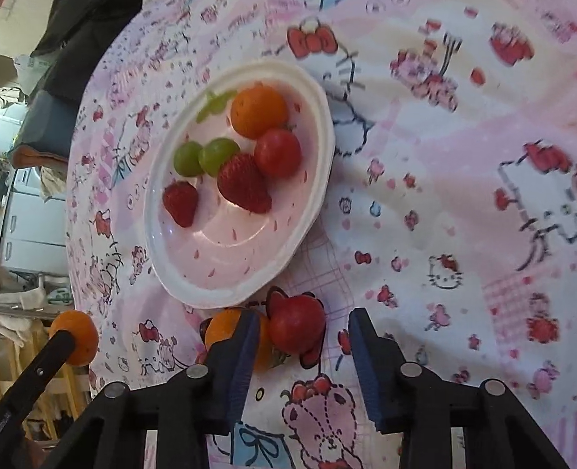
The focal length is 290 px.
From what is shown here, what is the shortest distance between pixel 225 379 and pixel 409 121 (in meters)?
0.152

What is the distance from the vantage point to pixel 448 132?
0.127 meters

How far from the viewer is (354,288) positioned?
14.9 cm

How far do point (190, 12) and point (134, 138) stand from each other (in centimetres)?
24.7

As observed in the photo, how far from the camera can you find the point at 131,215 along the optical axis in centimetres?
30.0

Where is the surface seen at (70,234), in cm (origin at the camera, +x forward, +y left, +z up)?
(38.0, 36.8, 0.4)

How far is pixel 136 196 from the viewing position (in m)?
0.294

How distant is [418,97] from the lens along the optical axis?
0.138m

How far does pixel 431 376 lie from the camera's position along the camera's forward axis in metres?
0.071

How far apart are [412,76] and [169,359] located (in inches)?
11.34

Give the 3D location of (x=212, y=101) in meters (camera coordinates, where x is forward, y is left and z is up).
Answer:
(0.239, 0.071, 0.123)

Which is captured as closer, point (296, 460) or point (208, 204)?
point (296, 460)

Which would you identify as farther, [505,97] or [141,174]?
[141,174]

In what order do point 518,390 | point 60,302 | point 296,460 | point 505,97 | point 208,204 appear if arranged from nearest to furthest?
point 518,390, point 505,97, point 296,460, point 208,204, point 60,302

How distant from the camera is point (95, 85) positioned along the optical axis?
405mm

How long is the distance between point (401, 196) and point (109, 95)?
51.7cm

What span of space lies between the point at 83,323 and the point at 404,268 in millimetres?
217

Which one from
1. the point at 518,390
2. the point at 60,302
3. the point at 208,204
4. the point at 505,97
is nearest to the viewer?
the point at 518,390

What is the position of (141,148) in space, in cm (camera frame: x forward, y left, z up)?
(29.0, 17.0, 9.9)

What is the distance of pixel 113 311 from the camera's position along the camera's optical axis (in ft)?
0.894

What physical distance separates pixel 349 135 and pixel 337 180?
0.028m

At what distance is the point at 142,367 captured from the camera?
0.806 feet

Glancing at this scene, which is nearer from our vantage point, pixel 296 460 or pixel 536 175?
pixel 536 175
